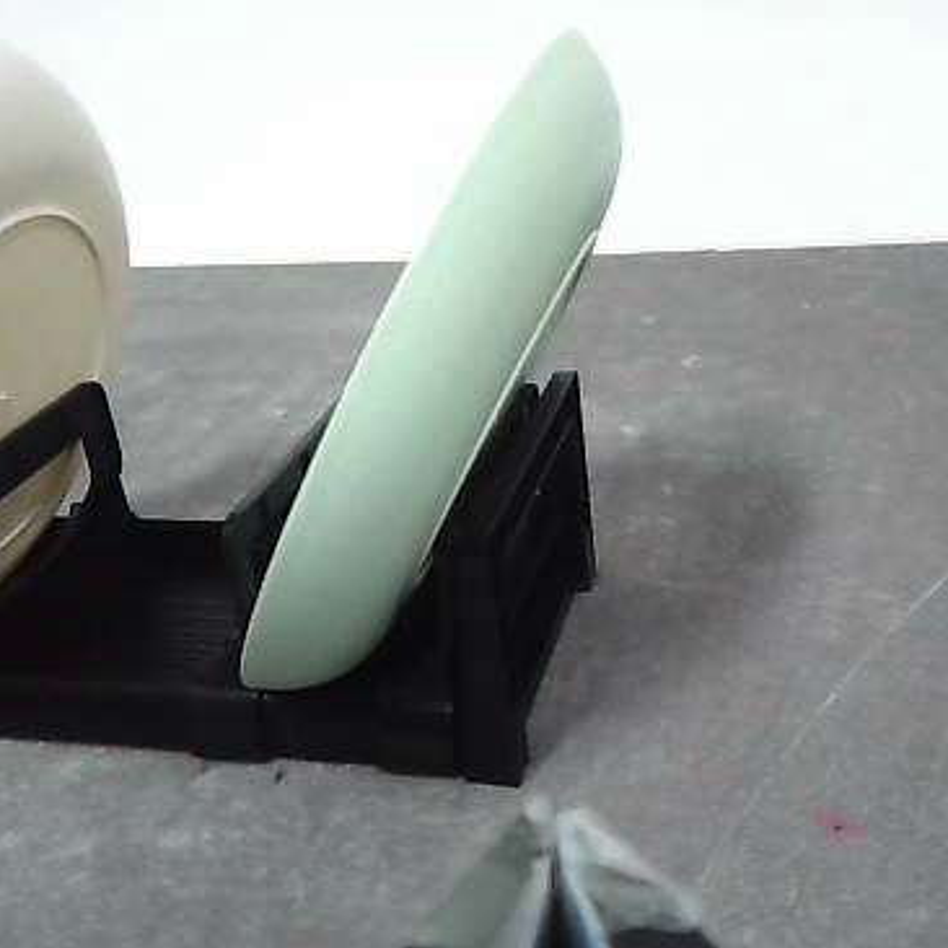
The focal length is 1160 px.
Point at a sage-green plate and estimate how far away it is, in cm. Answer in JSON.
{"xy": [480, 296], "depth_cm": 24.5}
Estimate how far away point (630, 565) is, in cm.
42.5
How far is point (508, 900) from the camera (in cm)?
10.5
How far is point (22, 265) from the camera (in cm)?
34.6
